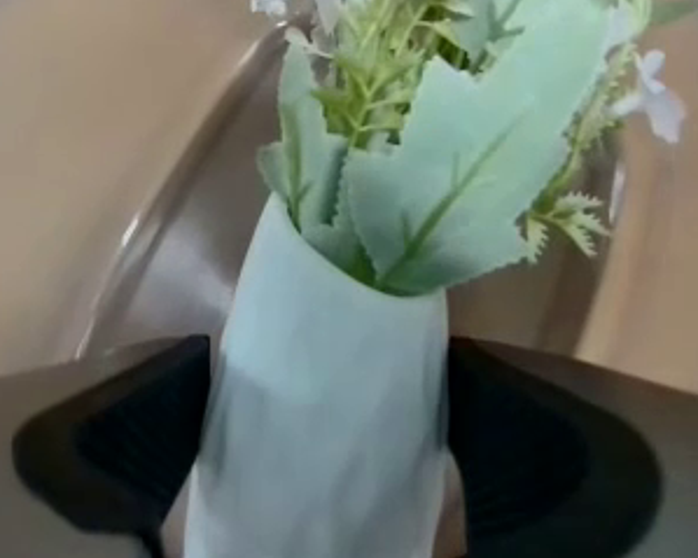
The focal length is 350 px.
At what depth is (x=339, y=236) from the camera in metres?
0.087

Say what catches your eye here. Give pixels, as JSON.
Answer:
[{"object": "white vase", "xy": [318, 423]}]

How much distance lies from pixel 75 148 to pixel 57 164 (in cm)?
1.4

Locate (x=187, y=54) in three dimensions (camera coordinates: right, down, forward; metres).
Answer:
(-0.099, -0.130, 0.169)

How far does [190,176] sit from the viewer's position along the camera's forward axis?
182 mm

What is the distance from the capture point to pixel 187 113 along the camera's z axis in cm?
17.8

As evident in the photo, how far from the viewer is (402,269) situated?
8.7 centimetres

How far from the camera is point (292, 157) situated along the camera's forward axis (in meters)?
0.083

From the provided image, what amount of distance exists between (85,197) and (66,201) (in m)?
0.011

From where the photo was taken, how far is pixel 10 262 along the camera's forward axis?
0.493 ft

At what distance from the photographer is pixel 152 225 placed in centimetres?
18.2

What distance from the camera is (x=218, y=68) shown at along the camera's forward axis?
17.9 cm

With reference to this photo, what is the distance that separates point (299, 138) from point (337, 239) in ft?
0.088

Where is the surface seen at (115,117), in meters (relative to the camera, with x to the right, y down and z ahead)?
(-0.134, -0.084, 0.161)
